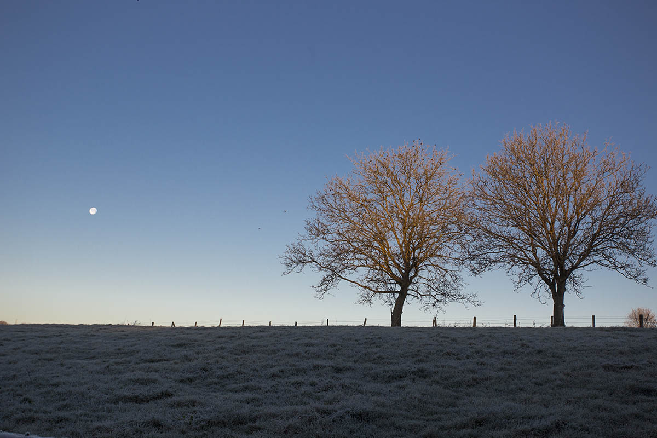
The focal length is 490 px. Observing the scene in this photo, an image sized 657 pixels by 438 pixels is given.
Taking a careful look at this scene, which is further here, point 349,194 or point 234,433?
point 349,194

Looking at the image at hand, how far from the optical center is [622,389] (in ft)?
41.8

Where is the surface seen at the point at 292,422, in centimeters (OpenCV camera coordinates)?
(-81, 458, 1098)

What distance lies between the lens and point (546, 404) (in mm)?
11875

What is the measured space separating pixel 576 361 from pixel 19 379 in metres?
18.1

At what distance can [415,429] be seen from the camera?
10609 mm

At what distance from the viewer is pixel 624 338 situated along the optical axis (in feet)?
66.0

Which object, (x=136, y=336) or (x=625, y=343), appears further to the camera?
(x=136, y=336)

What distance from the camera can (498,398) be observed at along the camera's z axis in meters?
12.5

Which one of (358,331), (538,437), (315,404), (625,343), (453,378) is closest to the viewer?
(538,437)

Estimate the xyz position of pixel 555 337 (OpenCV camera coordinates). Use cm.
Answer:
(961, 501, 2064)

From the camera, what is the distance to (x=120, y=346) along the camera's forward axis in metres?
22.1

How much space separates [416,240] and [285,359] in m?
17.0

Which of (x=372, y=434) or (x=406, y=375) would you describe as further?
(x=406, y=375)

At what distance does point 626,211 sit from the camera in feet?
96.2

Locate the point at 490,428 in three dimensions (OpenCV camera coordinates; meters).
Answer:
(3.46, 4.49, 10.45)

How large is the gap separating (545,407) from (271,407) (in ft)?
21.7

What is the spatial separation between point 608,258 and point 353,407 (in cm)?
2436

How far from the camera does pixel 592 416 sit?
10.8 metres

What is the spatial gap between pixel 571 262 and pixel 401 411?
2350 centimetres

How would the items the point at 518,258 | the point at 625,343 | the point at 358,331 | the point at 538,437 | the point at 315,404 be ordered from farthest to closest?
the point at 518,258 > the point at 358,331 > the point at 625,343 > the point at 315,404 > the point at 538,437

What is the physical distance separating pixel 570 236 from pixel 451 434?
79.5 feet

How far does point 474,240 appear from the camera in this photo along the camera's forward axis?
32.7 m
